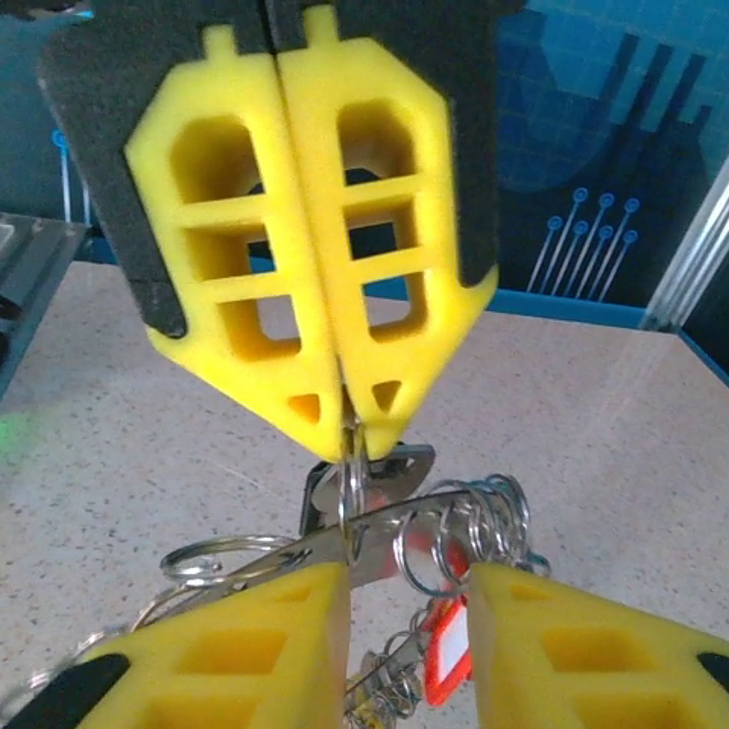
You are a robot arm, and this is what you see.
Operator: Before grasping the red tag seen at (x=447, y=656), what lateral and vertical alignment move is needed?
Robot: Move the gripper 0.4 in to the right and 2.7 in down.
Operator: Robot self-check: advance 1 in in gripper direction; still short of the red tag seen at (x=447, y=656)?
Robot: yes
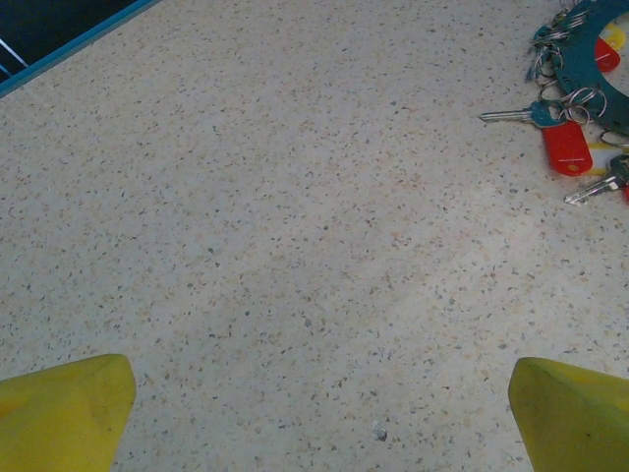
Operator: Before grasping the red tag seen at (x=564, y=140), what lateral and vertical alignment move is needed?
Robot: Move the gripper 6.1 in to the right and 0.7 in up.
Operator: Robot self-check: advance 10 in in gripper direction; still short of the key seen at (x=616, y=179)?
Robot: no
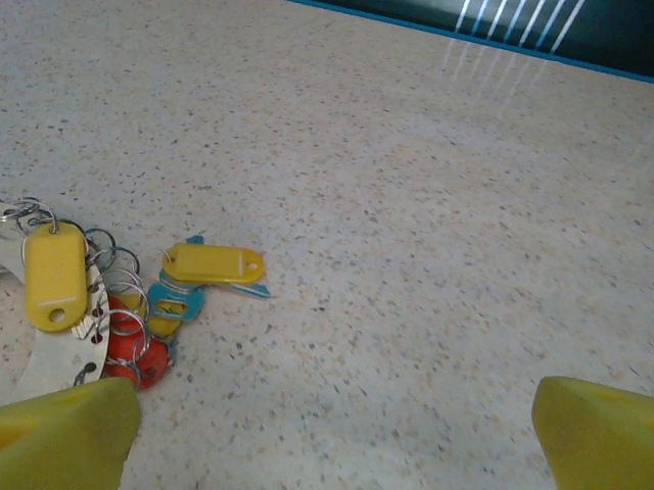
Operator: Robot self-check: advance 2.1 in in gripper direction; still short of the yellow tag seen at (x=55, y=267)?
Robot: yes
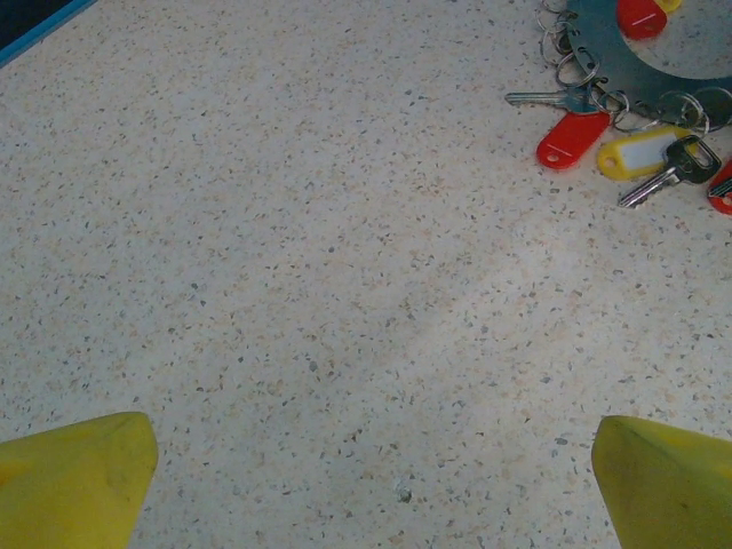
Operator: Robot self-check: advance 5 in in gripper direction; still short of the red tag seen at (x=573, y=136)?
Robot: yes
